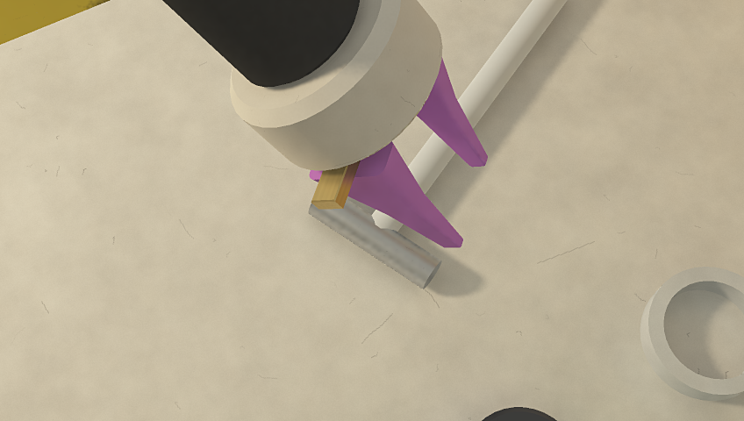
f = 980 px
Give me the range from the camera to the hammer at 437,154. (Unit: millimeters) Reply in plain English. Maybe 789 millimetres.
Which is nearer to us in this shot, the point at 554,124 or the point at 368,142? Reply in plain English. The nearer one is the point at 368,142.
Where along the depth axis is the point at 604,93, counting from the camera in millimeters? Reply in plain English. It's 838 millimetres away.
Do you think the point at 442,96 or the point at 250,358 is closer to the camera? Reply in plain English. The point at 442,96 is nearer.
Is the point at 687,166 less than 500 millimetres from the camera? no
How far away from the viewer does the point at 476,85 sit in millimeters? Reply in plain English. Roughly 812 millimetres from the viewpoint.
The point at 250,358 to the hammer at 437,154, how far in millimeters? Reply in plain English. 218 millimetres
